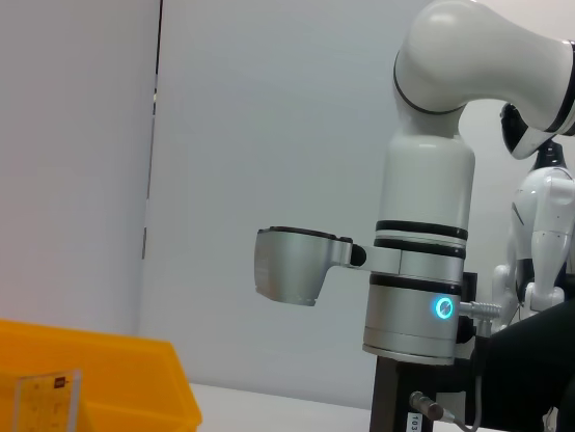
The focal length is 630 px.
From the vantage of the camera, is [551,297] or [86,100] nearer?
[86,100]

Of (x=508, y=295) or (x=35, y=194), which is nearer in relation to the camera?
(x=35, y=194)

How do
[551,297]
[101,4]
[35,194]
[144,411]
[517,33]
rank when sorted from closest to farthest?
[517,33] → [144,411] → [35,194] → [101,4] → [551,297]

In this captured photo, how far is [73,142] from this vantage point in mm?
704

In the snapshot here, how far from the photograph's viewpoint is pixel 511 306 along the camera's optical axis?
2215 mm

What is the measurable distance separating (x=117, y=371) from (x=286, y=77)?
0.453 metres

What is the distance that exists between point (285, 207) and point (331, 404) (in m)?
0.260

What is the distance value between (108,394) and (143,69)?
18.13 inches

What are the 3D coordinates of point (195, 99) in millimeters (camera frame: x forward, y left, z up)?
(866, 125, 159)

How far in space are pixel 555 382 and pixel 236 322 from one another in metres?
0.684

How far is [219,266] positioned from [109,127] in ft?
0.750

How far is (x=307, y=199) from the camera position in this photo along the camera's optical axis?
0.828 m

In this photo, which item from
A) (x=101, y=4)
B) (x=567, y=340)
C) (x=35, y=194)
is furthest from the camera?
(x=567, y=340)

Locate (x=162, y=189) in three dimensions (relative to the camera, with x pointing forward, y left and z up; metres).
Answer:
(0.875, 0.172, 0.036)

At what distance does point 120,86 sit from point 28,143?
0.629 feet

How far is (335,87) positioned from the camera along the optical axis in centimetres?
82.1

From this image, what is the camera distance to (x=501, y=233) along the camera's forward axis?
8.853 ft

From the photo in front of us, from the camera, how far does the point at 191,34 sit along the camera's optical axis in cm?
86.8

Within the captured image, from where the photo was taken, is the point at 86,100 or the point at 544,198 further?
the point at 544,198

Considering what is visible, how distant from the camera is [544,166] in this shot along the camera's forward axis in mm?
2023

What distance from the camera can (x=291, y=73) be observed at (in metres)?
0.835

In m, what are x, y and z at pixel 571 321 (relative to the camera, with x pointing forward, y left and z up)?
(1.178, -0.529, -0.197)

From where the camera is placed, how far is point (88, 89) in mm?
725
